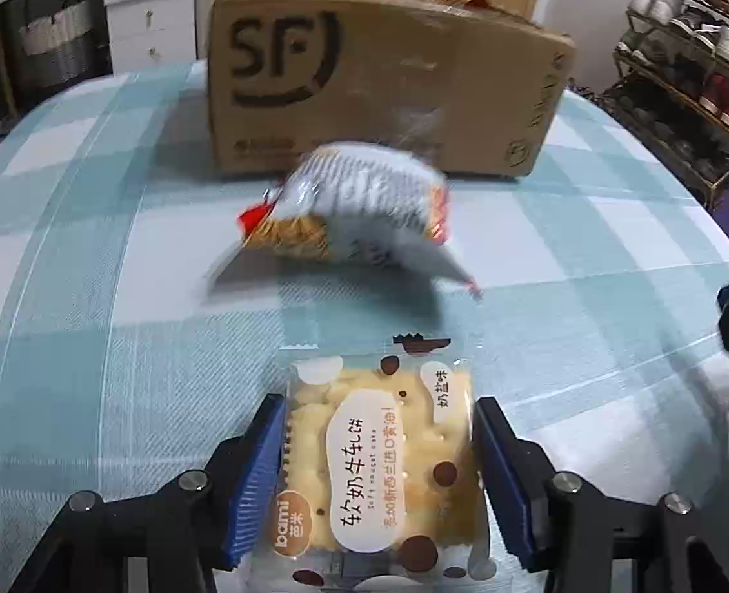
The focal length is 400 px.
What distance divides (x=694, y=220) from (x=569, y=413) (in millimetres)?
358

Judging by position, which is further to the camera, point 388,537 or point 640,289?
point 640,289

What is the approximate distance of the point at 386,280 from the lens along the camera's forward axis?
0.20 metres

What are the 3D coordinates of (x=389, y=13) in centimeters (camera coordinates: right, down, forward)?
(1.1, -14.8, 17.0)

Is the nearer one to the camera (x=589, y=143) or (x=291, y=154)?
(x=291, y=154)

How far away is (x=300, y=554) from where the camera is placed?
9.1 cm

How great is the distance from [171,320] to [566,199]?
0.29 meters

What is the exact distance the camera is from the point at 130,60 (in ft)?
4.72

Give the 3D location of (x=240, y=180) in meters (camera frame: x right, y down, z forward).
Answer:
(-0.080, -0.074, 0.239)

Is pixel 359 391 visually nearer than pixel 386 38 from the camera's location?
Yes

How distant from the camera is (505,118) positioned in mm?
233

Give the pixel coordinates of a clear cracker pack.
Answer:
[386, 465]

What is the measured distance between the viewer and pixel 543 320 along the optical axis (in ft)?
0.66

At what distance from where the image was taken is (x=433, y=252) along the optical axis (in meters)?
0.17

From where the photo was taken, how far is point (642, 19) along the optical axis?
126.0 cm

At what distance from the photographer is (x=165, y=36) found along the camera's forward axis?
1418 millimetres

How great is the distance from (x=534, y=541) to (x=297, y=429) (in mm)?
74

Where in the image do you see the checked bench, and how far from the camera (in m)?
(69, 297), 0.169 m

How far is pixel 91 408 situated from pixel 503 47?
0.926ft
